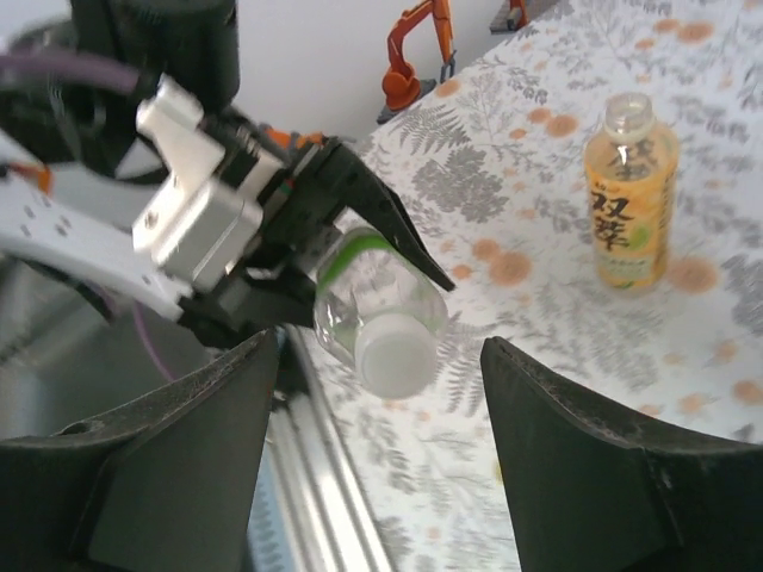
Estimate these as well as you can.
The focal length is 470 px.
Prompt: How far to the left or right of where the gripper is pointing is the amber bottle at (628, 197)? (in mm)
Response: 178 mm to the right

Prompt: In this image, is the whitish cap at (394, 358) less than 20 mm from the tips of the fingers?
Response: no

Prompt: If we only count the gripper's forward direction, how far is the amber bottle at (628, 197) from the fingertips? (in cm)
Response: around 18.5 cm

